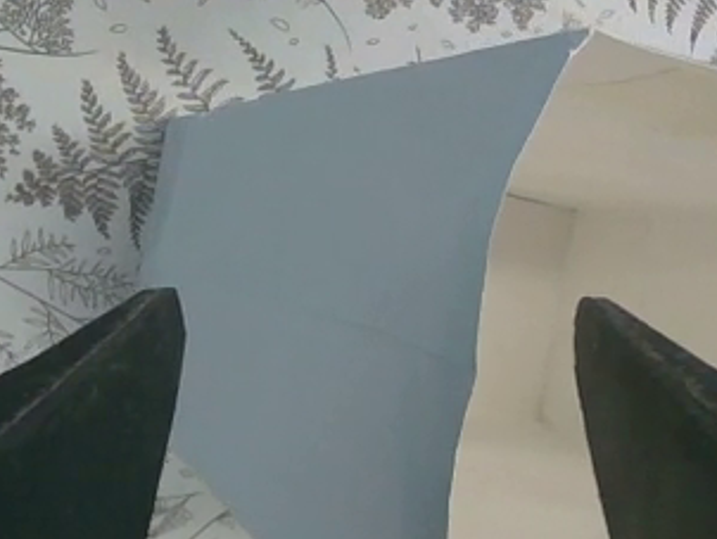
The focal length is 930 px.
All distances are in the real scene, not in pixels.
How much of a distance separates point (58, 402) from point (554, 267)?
0.34 metres

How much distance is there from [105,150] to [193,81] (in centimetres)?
4.5

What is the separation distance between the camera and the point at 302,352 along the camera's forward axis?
199mm

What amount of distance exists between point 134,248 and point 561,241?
18.1 centimetres

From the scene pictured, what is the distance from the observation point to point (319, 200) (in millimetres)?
206

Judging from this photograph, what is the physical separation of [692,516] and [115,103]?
0.32 m

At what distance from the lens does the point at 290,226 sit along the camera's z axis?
0.714ft

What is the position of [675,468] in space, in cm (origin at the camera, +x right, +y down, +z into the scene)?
(3.3, 2.1, 9.8)

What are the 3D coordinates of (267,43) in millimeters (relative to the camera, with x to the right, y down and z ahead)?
(-39, -96, 391)

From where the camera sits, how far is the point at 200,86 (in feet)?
1.25

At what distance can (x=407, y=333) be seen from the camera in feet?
0.53

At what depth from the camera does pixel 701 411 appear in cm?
9.4

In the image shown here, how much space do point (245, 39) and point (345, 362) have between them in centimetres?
23.9

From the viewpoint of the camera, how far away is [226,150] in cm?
28.2

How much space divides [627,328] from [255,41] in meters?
0.29

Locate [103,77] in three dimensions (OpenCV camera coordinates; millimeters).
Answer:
(-100, -76, 364)

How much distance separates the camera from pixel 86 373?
0.11 meters

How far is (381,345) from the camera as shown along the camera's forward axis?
169 mm
